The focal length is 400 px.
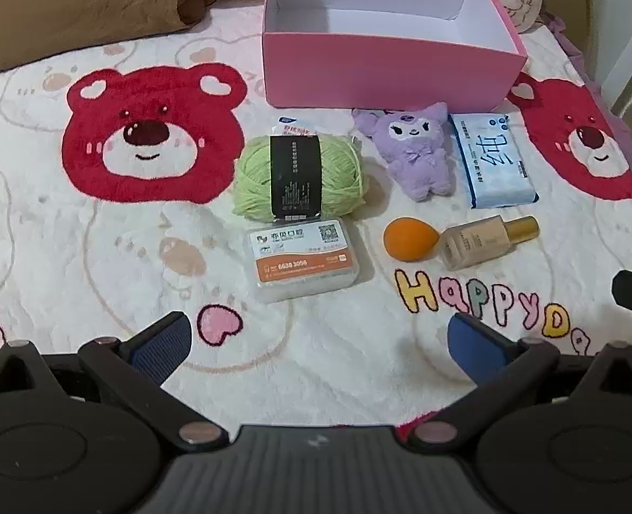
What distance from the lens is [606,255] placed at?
1.242ft

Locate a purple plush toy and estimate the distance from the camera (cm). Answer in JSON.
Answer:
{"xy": [417, 149], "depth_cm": 39.1}

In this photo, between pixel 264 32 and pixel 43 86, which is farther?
pixel 43 86

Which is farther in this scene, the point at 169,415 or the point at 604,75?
the point at 604,75

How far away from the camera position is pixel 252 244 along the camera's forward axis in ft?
1.109

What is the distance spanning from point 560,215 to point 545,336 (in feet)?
0.489

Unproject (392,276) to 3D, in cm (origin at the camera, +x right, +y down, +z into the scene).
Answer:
(7.0, 1.9, 36.6)

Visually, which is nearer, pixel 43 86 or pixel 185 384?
pixel 185 384

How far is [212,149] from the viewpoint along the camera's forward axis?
0.418 m

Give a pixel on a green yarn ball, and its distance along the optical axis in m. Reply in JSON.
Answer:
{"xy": [298, 178], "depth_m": 0.334}

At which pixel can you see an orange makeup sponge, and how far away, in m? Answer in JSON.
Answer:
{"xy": [409, 239], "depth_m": 0.352}

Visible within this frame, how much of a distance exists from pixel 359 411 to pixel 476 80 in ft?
1.178

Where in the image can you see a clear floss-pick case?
(306,259)

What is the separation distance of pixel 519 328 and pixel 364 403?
0.536ft

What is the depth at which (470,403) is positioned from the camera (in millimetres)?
69

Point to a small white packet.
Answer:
(298, 127)

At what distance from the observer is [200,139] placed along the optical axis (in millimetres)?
423

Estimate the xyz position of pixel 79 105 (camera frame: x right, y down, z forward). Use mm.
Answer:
(-311, -193, 433)

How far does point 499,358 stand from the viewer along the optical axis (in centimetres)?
10.5

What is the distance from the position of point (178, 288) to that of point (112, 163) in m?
0.178

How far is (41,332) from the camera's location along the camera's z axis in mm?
320

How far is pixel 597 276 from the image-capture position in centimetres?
36.7

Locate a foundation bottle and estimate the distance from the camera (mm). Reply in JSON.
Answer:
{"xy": [487, 240], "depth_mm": 357}
